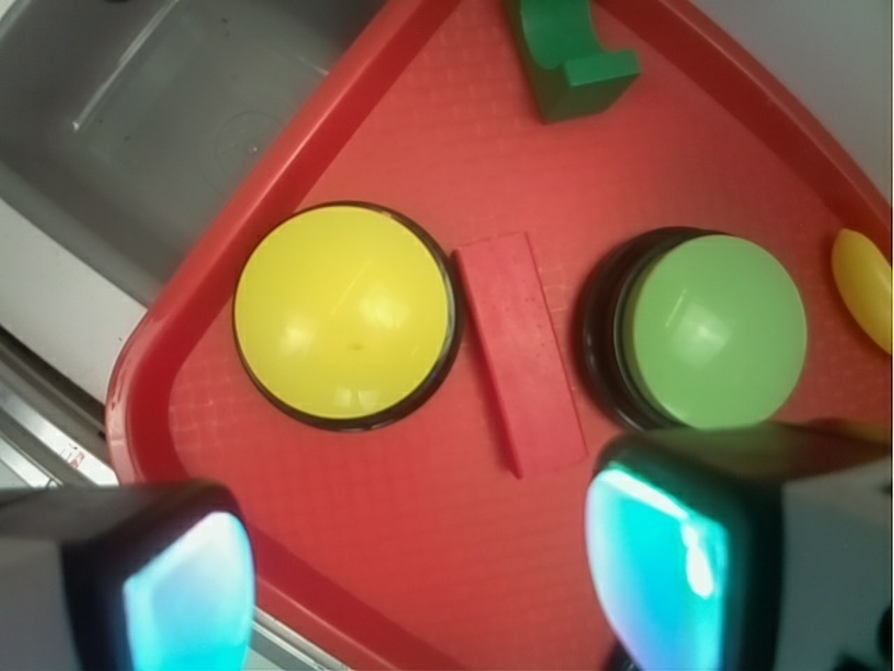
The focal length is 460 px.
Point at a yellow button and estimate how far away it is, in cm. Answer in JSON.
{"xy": [345, 304], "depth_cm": 14.9}
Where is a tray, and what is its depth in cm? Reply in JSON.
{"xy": [405, 551], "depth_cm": 18.5}
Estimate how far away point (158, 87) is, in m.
0.21
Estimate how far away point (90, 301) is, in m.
0.18
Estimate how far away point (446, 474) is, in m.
0.19
